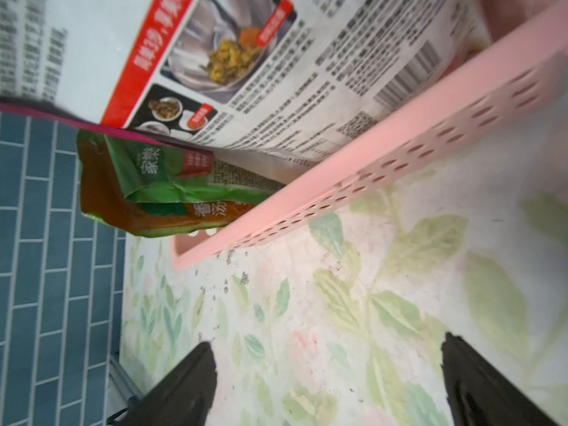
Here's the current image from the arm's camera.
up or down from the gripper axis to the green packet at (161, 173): up
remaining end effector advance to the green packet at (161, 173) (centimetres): 8.5
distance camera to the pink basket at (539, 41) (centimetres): 6.3
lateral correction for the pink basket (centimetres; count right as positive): 5.2
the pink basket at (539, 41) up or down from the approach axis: up
